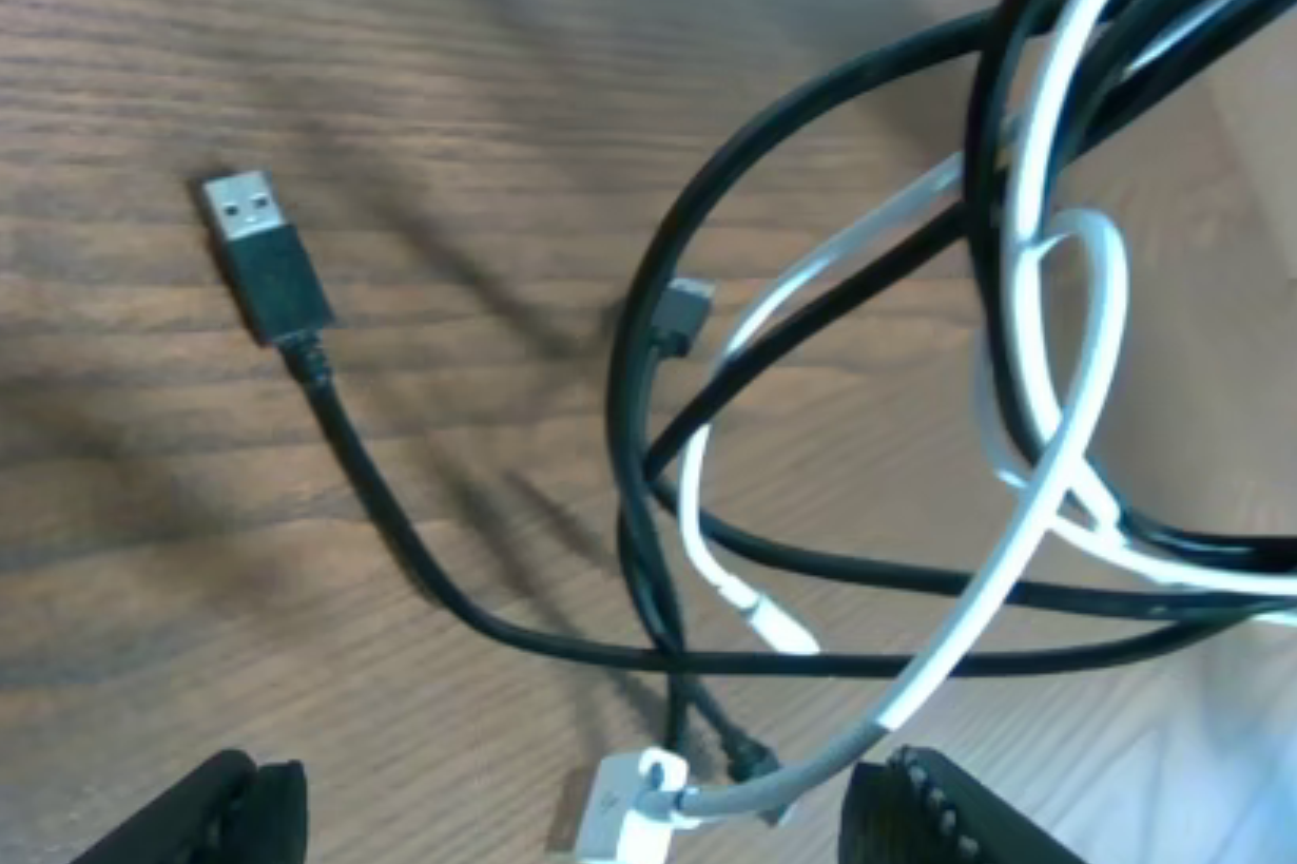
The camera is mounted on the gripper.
**Question:** Camera's view: is leftward or rightward the way to push the black USB plug at (264, 257) so it ends up touching the white plug at (621, 837)?
1: rightward 2: leftward
**Answer:** 1

**Question:** If the photo were rotated 90 degrees clockwise, which would be further left: the black USB plug at (264, 257) or the white plug at (621, 837)?
1: the black USB plug 2: the white plug
**Answer:** 2

**Question:** If I poke the black USB plug at (264, 257) on its left side, will it slide toward the centre of the photo?
1: no 2: yes
**Answer:** 2

**Question:** Which of the white plug at (621, 837) or the black USB plug at (264, 257) leaves more empty space between itself and the bottom of the image?
1: the black USB plug 2: the white plug
**Answer:** 1

